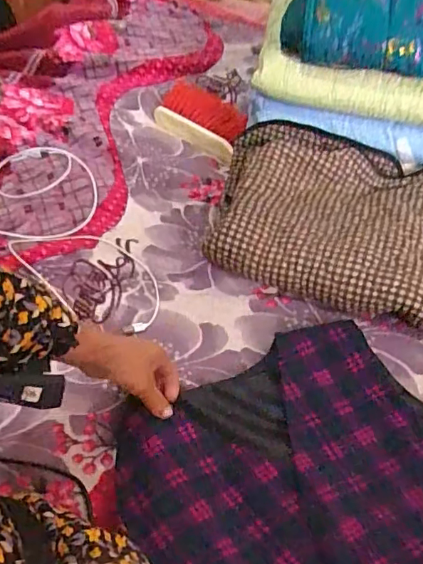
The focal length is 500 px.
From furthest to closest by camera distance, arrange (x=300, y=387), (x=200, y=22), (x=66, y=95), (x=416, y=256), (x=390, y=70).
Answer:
(x=200, y=22)
(x=66, y=95)
(x=390, y=70)
(x=416, y=256)
(x=300, y=387)

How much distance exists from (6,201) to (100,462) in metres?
0.462

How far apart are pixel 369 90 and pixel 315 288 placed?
0.314m

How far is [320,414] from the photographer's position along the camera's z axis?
1.869 ft

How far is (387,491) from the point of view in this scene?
1.638 feet

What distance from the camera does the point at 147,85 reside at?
106.1cm

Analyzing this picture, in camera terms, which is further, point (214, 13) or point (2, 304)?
point (214, 13)

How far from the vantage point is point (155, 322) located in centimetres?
68.9

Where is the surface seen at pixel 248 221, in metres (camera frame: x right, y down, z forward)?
(0.051, -0.077, 0.699)

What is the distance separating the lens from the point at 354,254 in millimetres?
651

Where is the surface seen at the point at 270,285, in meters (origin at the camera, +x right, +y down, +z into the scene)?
(0.084, 0.008, 0.717)

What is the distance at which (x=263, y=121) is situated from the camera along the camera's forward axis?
2.779 ft

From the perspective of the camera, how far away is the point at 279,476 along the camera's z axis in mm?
513

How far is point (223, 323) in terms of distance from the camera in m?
0.683

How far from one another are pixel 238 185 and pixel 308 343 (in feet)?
0.910

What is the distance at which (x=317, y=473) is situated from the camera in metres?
0.514

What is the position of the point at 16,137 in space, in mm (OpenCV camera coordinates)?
(-328, -236, 921)

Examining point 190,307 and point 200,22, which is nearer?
point 190,307

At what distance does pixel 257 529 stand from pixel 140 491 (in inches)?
4.85

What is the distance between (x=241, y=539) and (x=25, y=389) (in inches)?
9.62

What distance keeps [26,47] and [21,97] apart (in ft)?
0.401

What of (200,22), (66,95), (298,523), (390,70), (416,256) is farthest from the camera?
(200,22)

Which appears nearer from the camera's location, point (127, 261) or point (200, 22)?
point (127, 261)
